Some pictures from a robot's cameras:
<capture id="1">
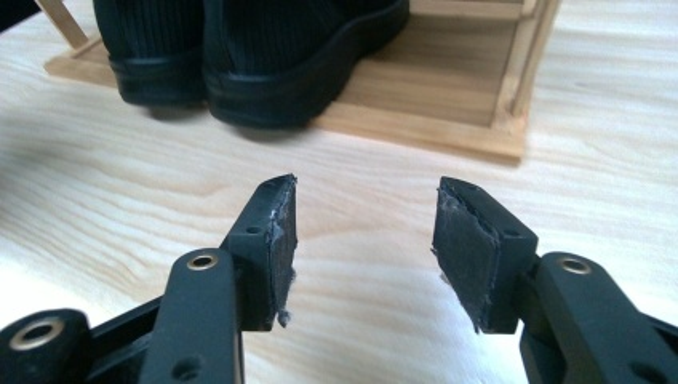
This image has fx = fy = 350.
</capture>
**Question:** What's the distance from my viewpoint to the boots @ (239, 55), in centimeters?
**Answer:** 21.3 cm

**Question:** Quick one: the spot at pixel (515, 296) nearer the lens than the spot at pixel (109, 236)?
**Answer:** Yep

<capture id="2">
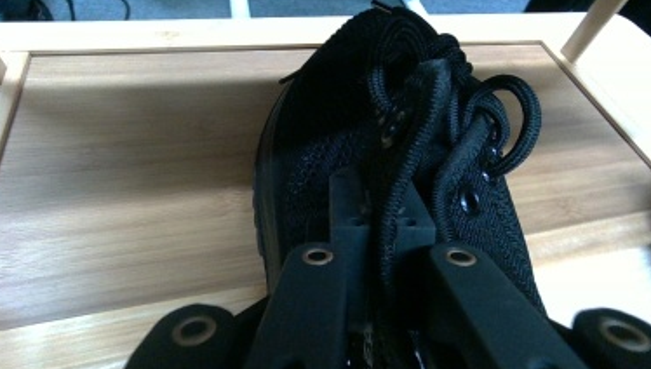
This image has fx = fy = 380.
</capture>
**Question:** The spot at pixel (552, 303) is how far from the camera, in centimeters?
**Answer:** 21.1 cm

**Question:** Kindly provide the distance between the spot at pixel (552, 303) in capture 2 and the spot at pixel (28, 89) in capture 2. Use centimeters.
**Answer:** 34.3 cm

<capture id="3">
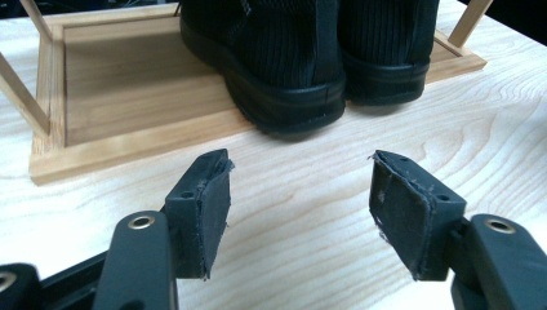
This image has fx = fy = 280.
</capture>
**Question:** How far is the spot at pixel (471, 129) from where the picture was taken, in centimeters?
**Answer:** 27.1 cm

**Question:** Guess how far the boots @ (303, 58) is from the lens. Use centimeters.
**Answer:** 18.6 cm

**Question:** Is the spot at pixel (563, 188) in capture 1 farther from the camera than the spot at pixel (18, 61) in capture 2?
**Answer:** Nope

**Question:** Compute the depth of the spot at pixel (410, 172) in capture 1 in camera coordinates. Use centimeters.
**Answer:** 21.7 cm

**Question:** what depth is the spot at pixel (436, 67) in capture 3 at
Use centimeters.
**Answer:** 32.1 cm

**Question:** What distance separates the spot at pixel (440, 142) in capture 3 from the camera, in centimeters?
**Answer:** 25.5 cm

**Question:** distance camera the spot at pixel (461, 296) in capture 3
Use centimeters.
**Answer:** 6.5 cm

